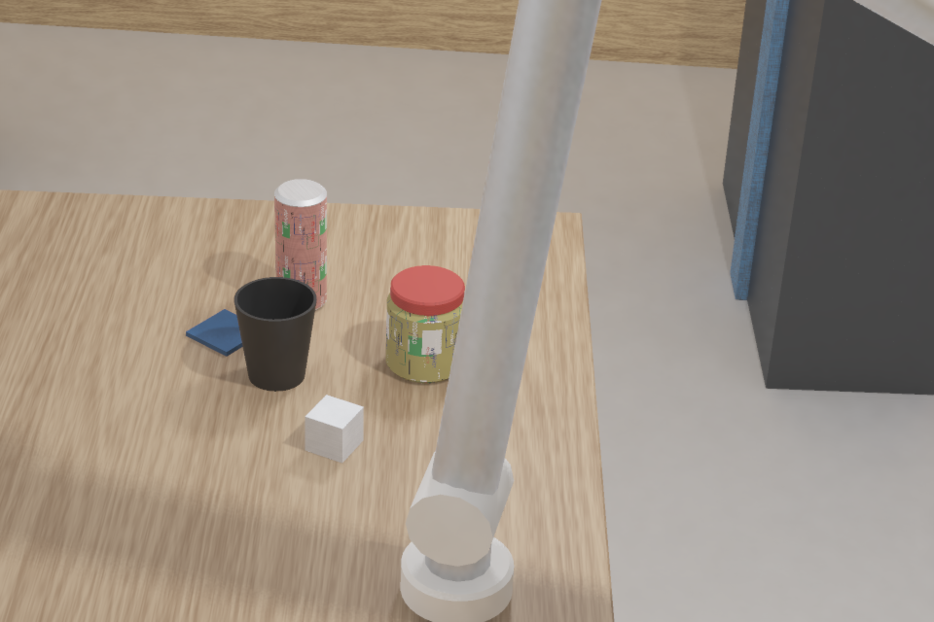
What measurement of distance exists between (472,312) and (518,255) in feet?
0.222

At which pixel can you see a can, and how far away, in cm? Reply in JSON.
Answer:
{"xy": [302, 234], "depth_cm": 192.4}

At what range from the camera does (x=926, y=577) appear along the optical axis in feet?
9.462

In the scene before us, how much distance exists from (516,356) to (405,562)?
0.242 m

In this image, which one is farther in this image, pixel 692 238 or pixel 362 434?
pixel 692 238

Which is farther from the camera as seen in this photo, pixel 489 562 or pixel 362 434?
pixel 362 434

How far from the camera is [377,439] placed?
180.1 centimetres

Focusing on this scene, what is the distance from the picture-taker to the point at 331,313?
1.982m

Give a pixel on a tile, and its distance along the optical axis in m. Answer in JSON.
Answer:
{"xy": [218, 332], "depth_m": 1.933}

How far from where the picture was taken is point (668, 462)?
310.1cm

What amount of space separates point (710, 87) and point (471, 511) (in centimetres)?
287.9

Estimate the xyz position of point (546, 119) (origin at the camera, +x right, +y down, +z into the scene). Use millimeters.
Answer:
(56, -135, 1339)

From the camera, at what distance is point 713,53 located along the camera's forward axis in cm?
434.5

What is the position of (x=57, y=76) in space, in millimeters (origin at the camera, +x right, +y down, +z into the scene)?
(-898, -516, 4192)

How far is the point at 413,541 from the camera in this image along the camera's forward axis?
1.555m

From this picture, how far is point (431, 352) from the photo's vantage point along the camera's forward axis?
1856mm

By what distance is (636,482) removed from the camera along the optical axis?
305.3 centimetres

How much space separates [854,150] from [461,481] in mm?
1675

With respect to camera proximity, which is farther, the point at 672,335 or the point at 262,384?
the point at 672,335
